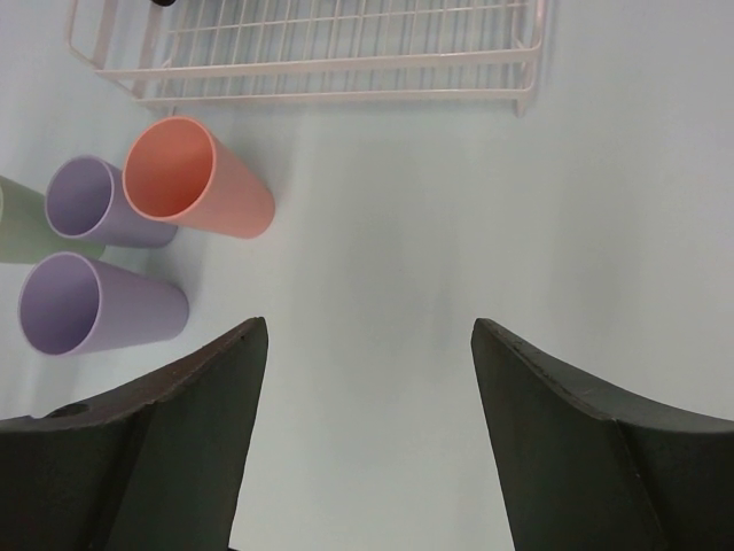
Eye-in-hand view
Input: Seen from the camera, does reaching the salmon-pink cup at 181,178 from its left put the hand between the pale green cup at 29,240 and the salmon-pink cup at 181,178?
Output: yes
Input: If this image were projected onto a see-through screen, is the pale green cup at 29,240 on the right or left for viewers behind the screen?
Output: right
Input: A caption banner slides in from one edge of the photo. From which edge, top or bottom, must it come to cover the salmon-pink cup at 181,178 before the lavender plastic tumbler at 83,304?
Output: top
